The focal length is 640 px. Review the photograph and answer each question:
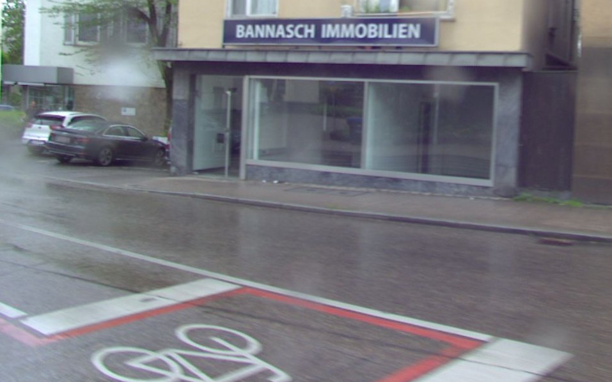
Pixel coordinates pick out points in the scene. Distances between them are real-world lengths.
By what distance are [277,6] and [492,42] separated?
16.7 feet

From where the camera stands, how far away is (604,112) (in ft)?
37.4

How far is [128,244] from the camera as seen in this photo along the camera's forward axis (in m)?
27.6

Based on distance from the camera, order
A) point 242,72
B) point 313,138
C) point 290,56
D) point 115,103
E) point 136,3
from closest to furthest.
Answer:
point 290,56 < point 242,72 < point 313,138 < point 136,3 < point 115,103

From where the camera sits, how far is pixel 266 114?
622 inches

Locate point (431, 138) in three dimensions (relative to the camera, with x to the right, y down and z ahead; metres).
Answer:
(3.55, -1.42, 17.71)

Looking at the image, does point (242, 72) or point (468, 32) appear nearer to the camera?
point (468, 32)

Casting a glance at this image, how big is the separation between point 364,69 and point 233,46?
3258mm

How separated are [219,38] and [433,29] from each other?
5.54m

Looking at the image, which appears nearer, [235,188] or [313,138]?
[235,188]

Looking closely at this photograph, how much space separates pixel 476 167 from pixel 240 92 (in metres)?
6.90

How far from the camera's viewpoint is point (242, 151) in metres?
15.5

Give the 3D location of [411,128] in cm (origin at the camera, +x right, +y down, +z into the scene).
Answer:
(271, -156, 1613)

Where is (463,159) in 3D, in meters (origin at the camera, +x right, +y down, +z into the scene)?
(4.49, -0.87, 17.80)

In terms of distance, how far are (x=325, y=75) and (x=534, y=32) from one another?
4.72 meters

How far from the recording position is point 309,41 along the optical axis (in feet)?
45.2

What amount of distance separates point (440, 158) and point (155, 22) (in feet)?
41.6

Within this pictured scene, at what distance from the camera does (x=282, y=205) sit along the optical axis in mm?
11493

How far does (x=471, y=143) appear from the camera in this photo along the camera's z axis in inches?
694

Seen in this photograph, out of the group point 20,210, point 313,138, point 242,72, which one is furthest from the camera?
point 313,138

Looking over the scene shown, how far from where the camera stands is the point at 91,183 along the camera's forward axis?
52.3ft

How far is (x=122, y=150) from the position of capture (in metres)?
21.7

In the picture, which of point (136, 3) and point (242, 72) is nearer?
point (242, 72)
